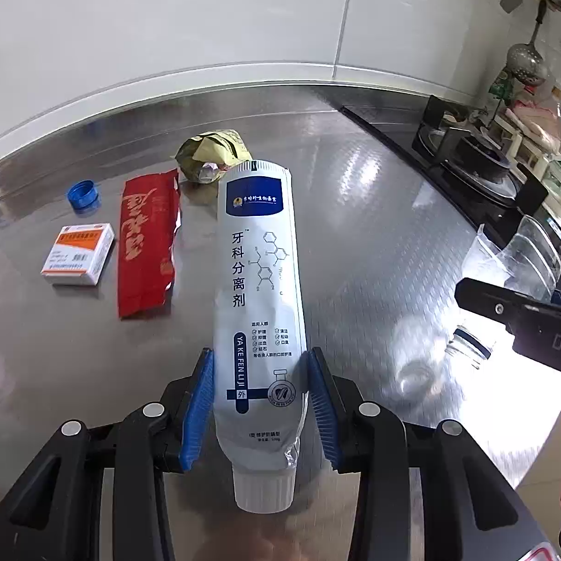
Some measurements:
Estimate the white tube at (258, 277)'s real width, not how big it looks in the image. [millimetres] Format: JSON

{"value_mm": 36}

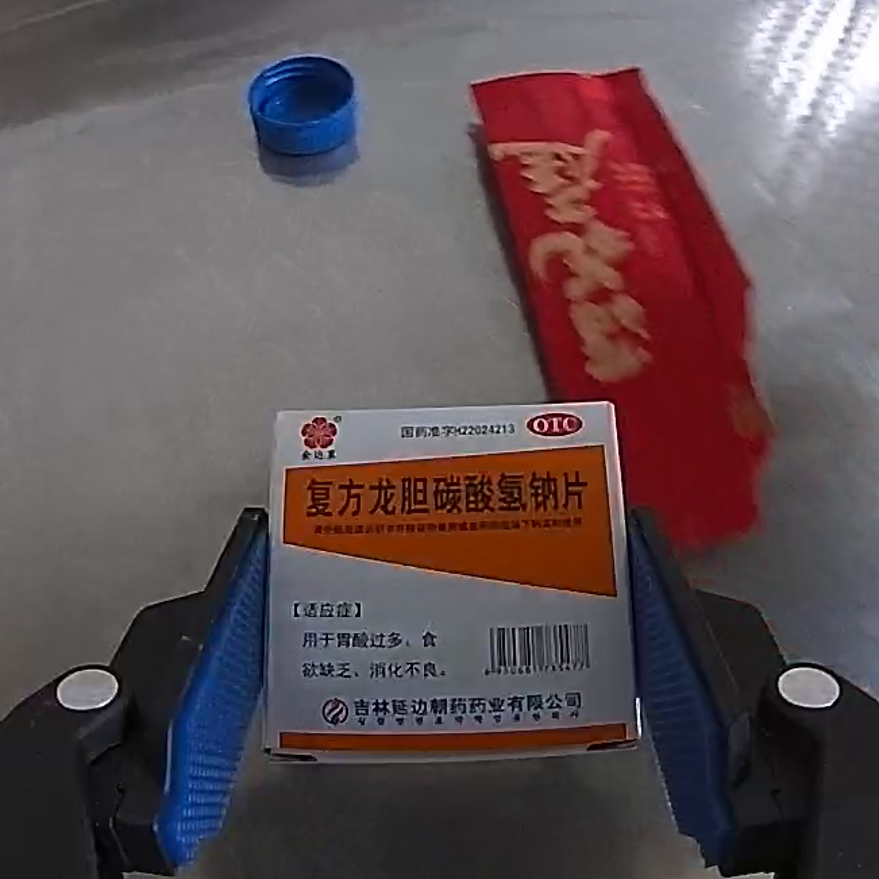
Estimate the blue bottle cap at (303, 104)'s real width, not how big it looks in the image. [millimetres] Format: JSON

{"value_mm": 31}

